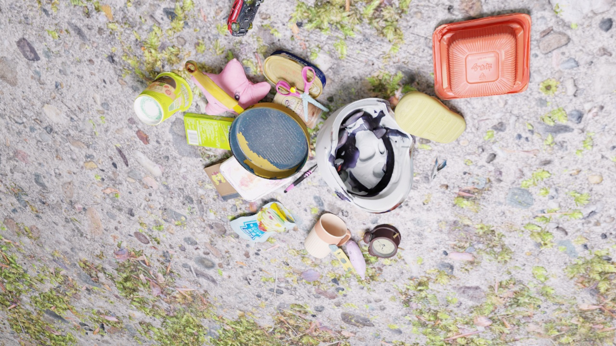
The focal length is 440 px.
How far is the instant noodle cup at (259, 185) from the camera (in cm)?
117.4
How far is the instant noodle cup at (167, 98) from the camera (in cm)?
109.9
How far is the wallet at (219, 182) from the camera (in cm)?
124.3
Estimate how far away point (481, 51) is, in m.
0.844
